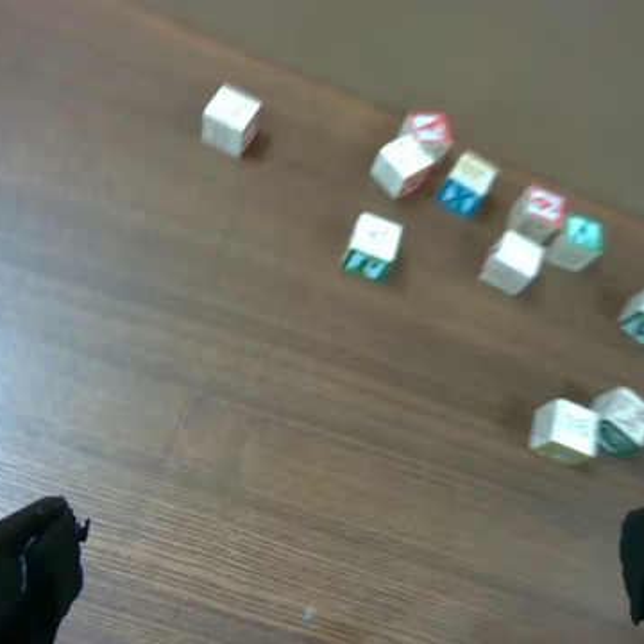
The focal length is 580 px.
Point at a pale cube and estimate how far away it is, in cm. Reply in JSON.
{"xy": [628, 417], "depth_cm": 38.2}
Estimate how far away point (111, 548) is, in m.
0.30
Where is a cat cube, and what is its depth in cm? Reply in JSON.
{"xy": [564, 430], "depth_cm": 36.7}
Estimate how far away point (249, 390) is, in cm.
35.4
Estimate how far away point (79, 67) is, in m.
0.42
